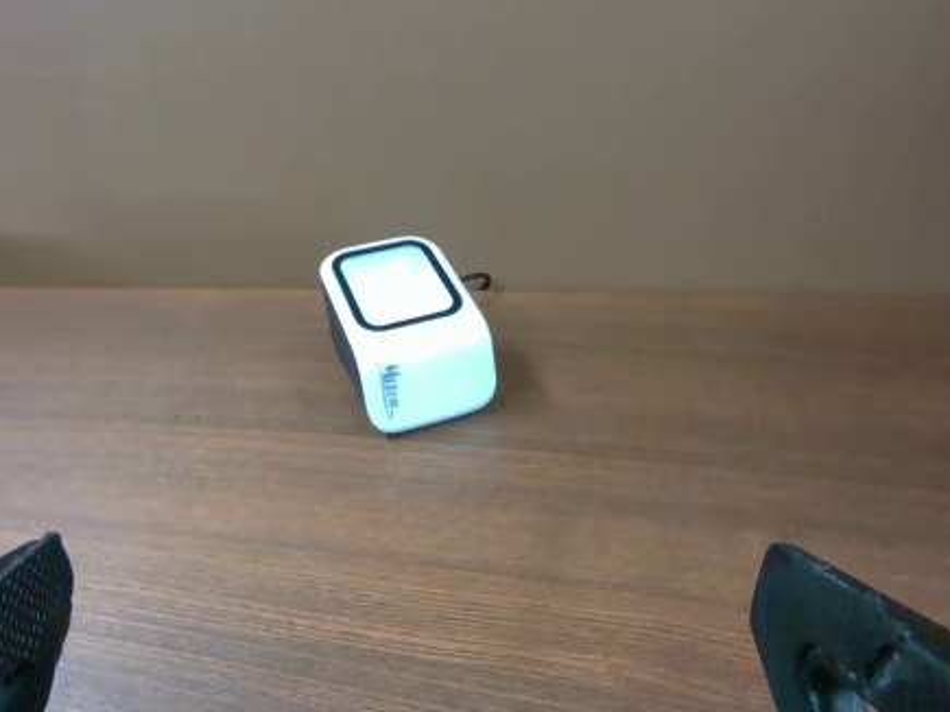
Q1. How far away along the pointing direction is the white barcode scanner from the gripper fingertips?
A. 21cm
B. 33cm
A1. B

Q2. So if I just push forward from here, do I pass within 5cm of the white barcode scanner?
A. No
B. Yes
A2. A

